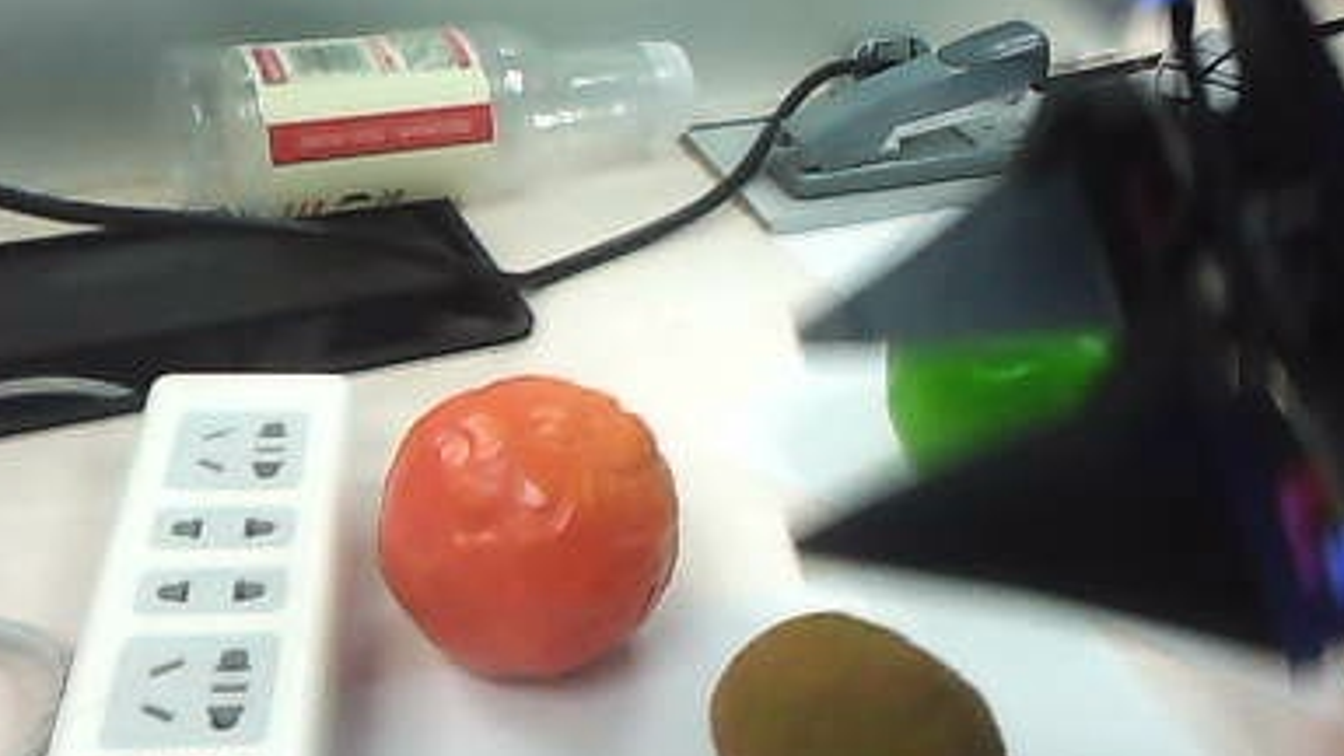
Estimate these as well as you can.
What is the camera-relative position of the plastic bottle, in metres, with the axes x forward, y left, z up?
[0.547, 0.146, 0.071]
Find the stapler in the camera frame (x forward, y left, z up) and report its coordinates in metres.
[0.654, -0.092, 0.089]
